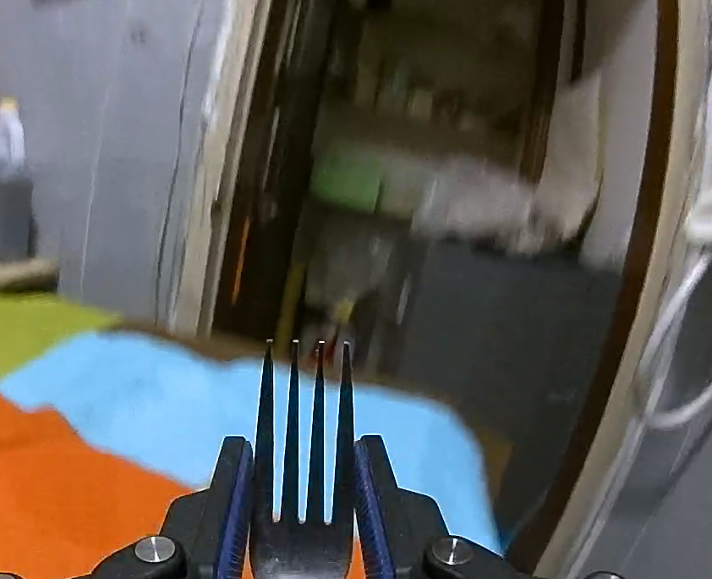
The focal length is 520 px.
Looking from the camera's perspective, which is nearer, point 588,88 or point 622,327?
point 622,327

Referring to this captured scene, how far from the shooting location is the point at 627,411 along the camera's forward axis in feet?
2.409

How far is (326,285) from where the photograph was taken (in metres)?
1.992

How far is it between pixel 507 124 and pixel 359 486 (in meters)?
2.008

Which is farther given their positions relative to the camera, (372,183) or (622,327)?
(372,183)

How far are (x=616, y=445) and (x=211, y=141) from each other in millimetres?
784

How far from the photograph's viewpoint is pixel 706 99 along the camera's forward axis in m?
0.646

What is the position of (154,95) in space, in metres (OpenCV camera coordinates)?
(-0.289, -0.290, 0.687)

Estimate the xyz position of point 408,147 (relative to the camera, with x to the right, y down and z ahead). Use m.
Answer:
(0.210, -0.545, 1.953)

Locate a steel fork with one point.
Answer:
(314,523)

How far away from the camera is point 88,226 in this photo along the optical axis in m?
0.720

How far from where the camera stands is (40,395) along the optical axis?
0.307m

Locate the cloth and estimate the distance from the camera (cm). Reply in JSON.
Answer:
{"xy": [5, 513], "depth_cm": 20.3}

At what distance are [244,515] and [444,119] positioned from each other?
1.985 m

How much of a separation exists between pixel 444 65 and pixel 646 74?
0.939 metres

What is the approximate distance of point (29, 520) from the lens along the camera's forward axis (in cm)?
20.7

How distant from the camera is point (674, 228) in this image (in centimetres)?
69.0

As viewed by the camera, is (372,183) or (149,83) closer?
(149,83)

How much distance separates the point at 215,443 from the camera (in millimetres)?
322
